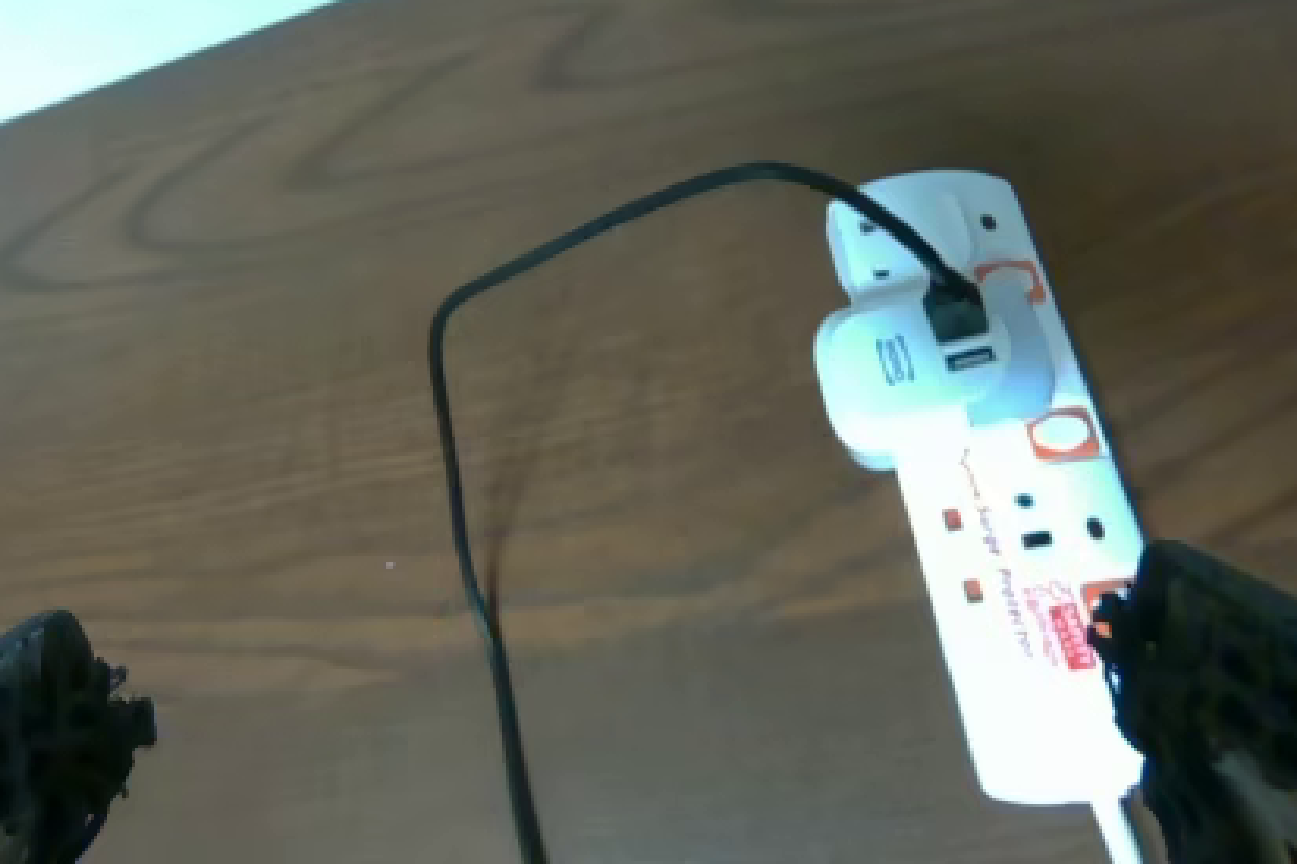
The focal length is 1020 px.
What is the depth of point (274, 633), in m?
0.41
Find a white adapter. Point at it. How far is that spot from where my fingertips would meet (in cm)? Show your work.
Where the fingertips would meet: at (572, 668), depth ≈ 9.5 cm
White adapter: at (965, 413), depth ≈ 30.7 cm
Forward = object depth - fingertip depth = 30.7 - 9.5 = 21.2 cm
Right of the fingertips ≈ 11.8 cm
Down from the fingertips ≈ 0.1 cm
Straight-line distance = √(forward² + right² + down²) = √(21.2² + 11.8² + 0.1²) = 24.3 cm
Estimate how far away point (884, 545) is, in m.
0.35
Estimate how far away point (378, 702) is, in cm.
38.5
